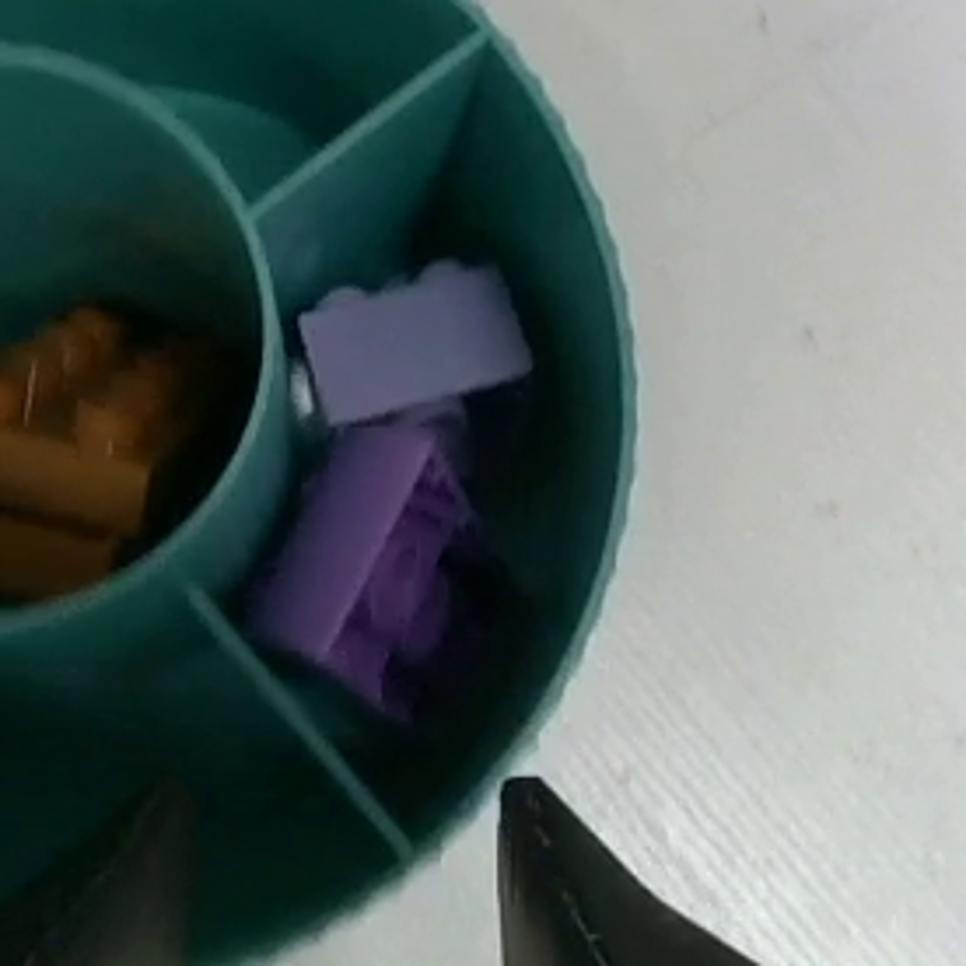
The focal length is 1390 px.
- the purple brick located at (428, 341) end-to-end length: 3.0 centimeters
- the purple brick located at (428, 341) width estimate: 1.6 centimeters
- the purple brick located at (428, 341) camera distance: 18.7 centimeters
